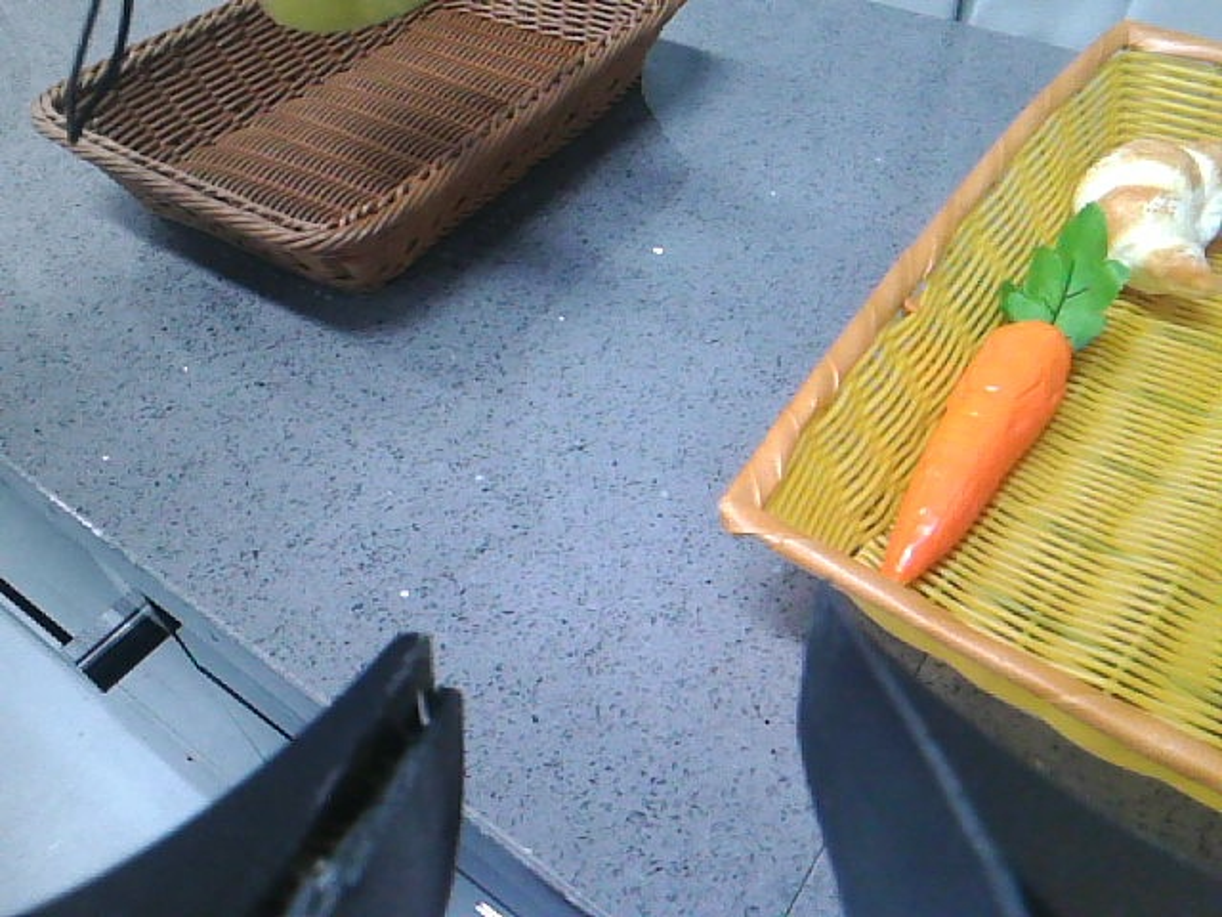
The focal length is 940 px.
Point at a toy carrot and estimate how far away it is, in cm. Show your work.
Location: (1007, 392)
Endpoints: (965, 375), (1047, 422)
Apparent span = sqrt((1047 - 965)**2 + (422 - 375)**2) = 95 px
Actual span ~ 3.6 cm
Distance from the camera = focal length * actual span / apparent span = 940 * 3.6 / 95 = 35.6 cm
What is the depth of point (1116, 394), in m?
0.41
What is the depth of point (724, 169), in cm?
56.2
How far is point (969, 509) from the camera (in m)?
0.35
